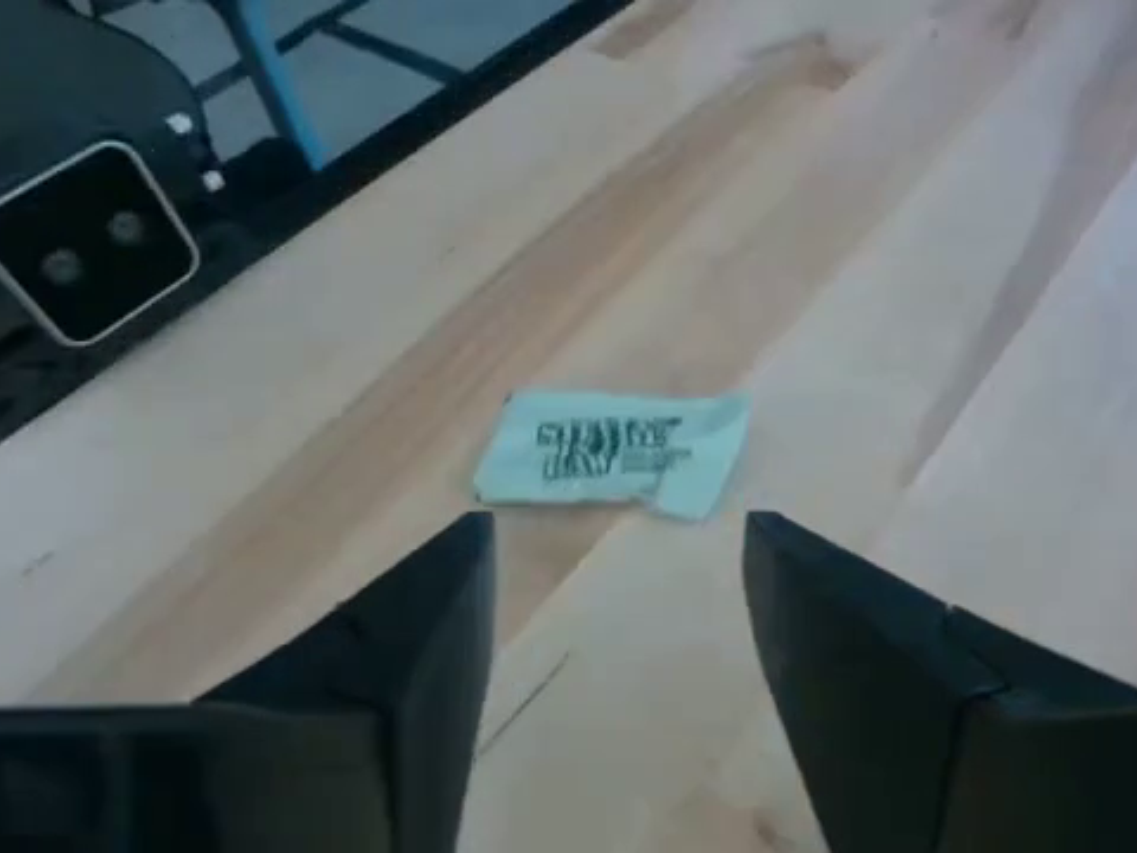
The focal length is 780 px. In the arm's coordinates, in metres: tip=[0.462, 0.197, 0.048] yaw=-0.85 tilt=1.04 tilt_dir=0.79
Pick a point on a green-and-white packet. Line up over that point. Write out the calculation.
Green-and-white packet: at (586, 449)
Spot straight below the gripper: (648, 686)
Gap right in the picture: about -0.010 m
Gap up in the picture: about 0.052 m
Picture right, in the arm's axes = (cos(yaw), sin(yaw)) = (cos(-0.85), sin(-0.85)) = (0.660, -0.751)
Picture up, in the arm's axes = (-sin(yaw), cos(yaw)) = (0.751, 0.660)
Move = gap right * picture right + gap up * picture up = -0.010 * (0.660, -0.751) + 0.052 * (0.751, 0.660) = (0.032, 0.042) m
Goal = tip + move = (0.462, 0.197) + (0.032, 0.042) = (0.494, 0.239) m
Length of the move = sqrt(0.032^2 + 0.042^2) = 0.053 m
Lined up to begin with (within 0.02 m)? 0.053 >= 0.02, so no
